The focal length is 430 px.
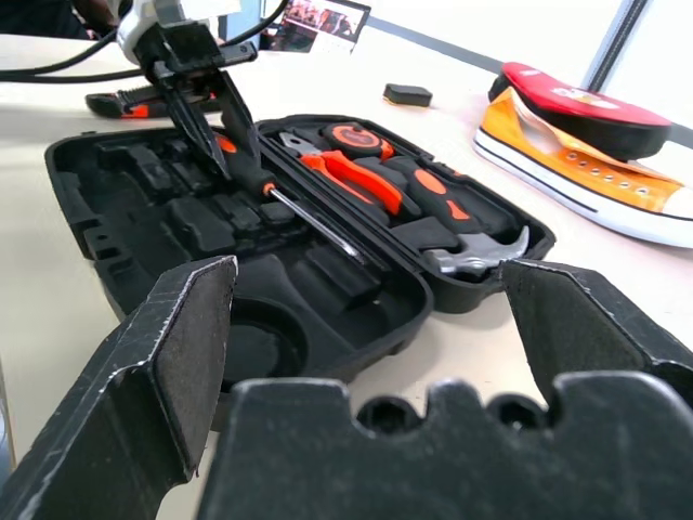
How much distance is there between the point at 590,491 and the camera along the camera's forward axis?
3.8cm

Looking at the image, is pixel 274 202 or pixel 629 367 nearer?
pixel 629 367

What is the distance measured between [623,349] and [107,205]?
281mm

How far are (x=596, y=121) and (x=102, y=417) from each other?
0.568m

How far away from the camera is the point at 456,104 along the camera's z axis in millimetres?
685

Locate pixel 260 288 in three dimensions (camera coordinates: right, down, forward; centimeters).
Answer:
(-4.1, 1.6, 21.7)

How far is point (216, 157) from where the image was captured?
297 millimetres

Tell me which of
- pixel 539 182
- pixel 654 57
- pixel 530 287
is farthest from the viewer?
pixel 654 57

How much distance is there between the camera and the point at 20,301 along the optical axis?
0.205 meters

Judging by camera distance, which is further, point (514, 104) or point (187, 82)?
point (514, 104)

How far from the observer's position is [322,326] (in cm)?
20.4

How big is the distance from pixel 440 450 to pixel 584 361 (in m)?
0.042

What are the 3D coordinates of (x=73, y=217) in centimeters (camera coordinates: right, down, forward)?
(-14.4, -2.1, 22.8)

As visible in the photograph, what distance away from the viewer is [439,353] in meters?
0.227

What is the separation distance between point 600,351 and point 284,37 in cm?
111.9

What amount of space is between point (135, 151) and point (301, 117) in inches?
6.22

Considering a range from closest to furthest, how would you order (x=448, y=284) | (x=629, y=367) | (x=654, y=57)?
(x=629, y=367) → (x=448, y=284) → (x=654, y=57)

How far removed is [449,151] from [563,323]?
1.539 ft

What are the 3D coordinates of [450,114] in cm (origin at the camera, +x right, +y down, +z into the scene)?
(16.5, -21.3, 63.6)

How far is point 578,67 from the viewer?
763mm

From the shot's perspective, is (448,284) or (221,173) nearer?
(448,284)

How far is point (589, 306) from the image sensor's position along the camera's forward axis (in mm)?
69

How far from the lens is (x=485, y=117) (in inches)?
19.67
